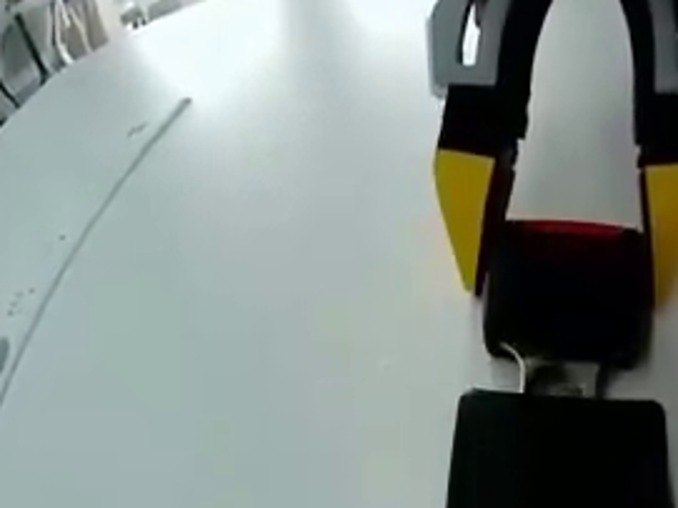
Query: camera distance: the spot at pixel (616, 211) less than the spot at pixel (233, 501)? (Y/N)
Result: N
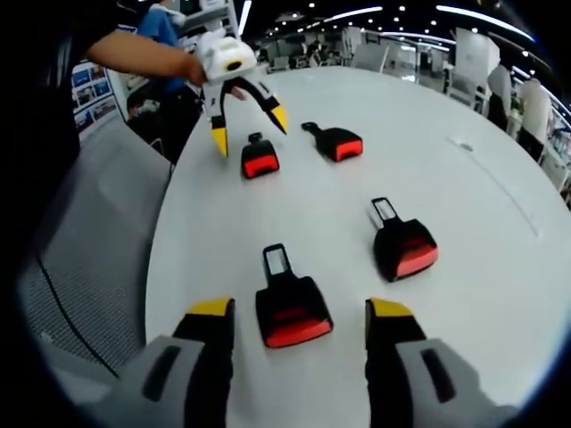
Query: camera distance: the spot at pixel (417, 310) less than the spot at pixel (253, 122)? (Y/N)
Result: Y
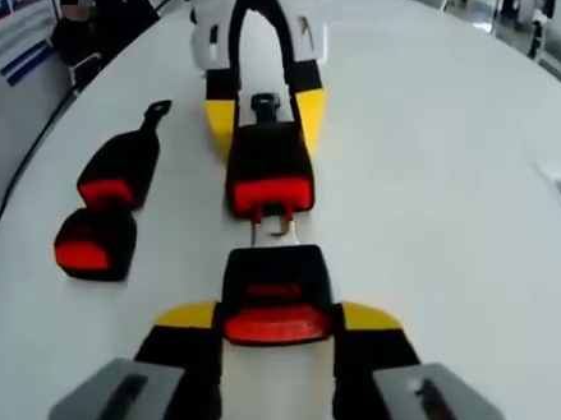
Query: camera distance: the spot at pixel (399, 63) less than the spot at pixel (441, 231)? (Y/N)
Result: N
